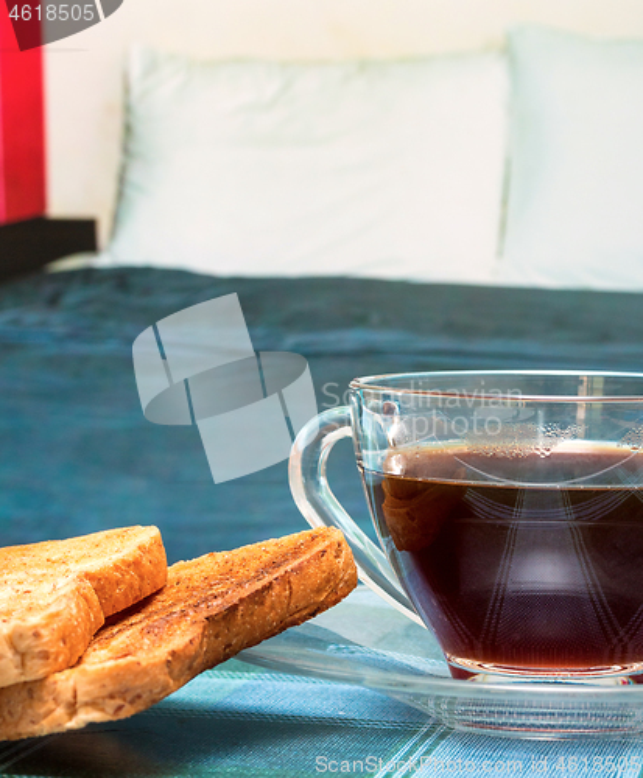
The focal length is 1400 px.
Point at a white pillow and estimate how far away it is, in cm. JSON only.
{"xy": [315, 167], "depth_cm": 245.8}
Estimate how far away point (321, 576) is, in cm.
99.0
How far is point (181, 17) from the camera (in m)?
2.955
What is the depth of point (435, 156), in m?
2.436
